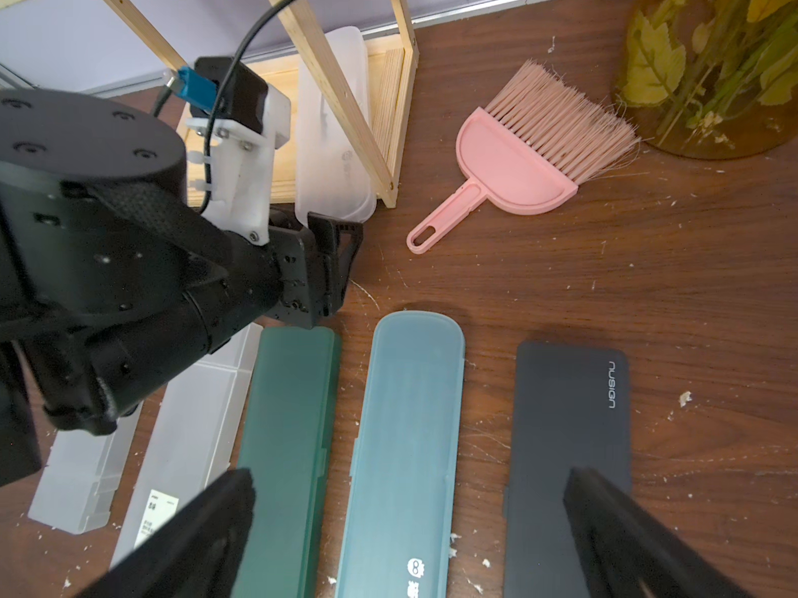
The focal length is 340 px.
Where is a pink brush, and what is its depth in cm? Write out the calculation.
Position in the image: (533, 145)
Edge pixels: (424, 252), (585, 98)
Size in pixels = √((585 − 424)² + (252 − 98)²) = 223 px
Physical size ≈ 19.3 cm
Distance = focal length × physical size / size in pixels = 340 × 19.3 / 223 = 29.4 cm
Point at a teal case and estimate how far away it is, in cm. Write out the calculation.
Position in the image: (405, 447)
Edge pixels: (353, 452), (456, 460)
Size in pixels = √((456 − 353)² + (460 − 452)²) = 103 px
Physical size ≈ 7.7 cm
Distance = focal length × physical size / size in pixels = 340 × 7.7 / 103 = 25.4 cm
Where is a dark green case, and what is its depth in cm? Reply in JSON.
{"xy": [287, 432], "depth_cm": 27.4}
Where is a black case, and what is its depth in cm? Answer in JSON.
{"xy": [570, 420], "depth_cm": 22.0}
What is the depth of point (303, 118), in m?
0.352
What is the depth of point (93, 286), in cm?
12.4
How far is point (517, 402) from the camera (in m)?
0.233
